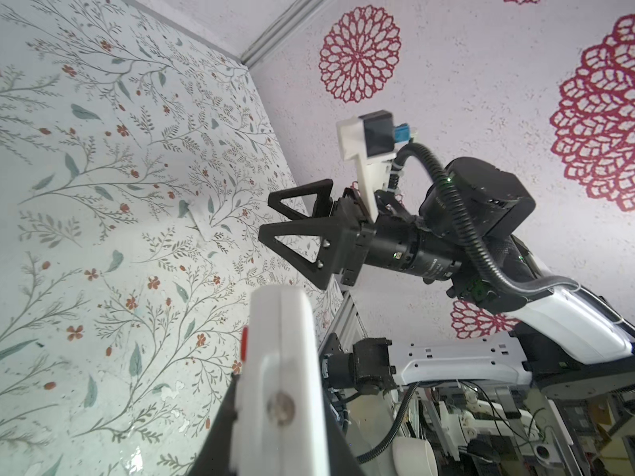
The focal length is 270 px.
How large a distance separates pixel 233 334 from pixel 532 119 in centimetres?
74.7

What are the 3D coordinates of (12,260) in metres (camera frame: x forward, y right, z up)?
(0.194, -0.265, -0.018)

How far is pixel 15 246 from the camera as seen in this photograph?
7.80 inches

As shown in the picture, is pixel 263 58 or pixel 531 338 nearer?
pixel 531 338

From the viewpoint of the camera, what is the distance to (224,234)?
1.462 ft

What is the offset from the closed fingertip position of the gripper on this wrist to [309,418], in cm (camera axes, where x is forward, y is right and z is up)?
(-4.1, 1.4, 1.8)

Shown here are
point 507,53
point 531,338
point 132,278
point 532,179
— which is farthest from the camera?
point 532,179

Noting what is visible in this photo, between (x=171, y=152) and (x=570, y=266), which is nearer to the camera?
(x=171, y=152)

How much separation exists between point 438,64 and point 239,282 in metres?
0.66

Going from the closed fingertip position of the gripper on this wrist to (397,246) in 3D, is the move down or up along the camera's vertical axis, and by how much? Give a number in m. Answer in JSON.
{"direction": "up", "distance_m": 0.042}

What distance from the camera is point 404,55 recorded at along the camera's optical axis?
27.15 inches

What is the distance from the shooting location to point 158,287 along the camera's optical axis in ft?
1.01

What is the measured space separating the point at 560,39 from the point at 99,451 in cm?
95.4

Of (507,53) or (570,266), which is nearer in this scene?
(507,53)

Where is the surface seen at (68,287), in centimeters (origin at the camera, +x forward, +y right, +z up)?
(22.5, -24.1, -4.5)

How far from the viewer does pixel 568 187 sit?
670mm

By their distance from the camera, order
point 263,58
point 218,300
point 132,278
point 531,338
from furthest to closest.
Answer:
point 263,58 > point 531,338 > point 218,300 > point 132,278

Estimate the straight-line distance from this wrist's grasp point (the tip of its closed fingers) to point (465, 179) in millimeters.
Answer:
221

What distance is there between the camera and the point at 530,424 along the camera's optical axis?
32.80 inches

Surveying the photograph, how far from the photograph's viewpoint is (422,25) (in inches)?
26.15

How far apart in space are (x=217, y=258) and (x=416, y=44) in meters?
0.67

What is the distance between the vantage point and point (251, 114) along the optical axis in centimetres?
68.5

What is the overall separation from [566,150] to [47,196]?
0.91m

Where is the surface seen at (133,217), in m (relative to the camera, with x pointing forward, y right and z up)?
(0.306, -0.233, 0.024)

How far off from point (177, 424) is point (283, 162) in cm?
62.5

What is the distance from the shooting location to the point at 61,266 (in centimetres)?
22.5

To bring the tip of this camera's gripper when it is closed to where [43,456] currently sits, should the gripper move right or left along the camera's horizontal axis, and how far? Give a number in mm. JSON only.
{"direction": "left", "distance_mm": 200}
